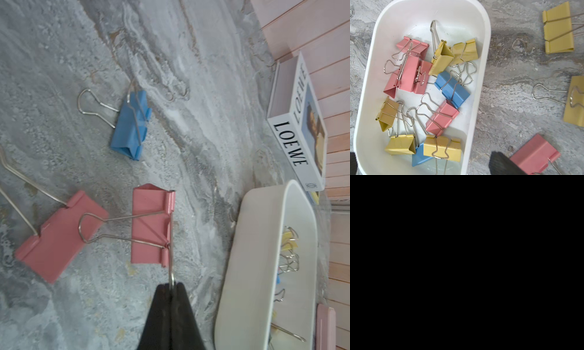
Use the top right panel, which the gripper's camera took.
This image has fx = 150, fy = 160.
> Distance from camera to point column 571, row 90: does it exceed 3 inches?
yes
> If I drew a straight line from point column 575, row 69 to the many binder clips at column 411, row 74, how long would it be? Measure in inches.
Around 8.0 inches, point to point.
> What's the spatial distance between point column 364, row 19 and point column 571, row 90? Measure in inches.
Approximately 14.3 inches.
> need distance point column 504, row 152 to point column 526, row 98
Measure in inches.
Somewhere around 2.9 inches.
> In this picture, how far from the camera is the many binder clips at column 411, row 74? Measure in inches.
I'd say 8.1 inches.
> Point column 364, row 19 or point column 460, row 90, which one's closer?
Point column 460, row 90 is closer to the camera.
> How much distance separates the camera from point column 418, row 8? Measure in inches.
Close to 7.8 inches.
